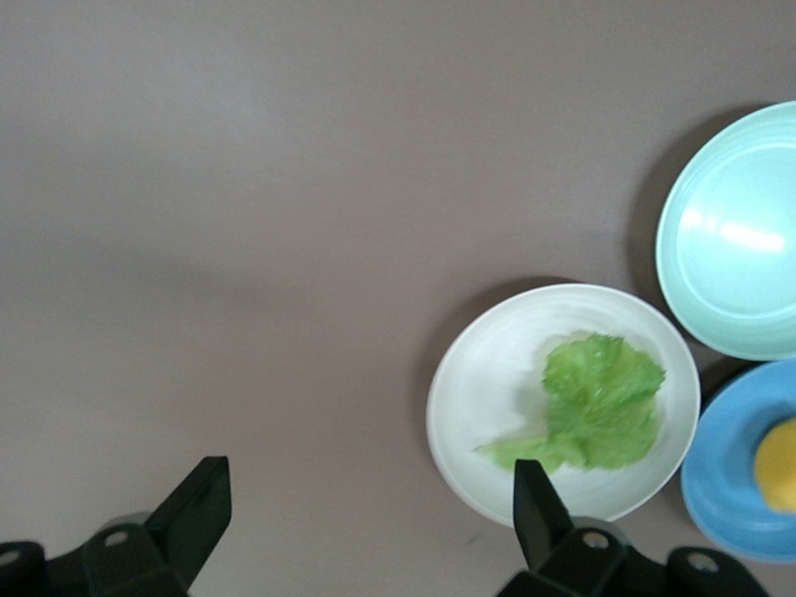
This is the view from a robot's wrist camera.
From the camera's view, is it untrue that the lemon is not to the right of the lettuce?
yes
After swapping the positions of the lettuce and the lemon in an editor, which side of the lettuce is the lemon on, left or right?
left
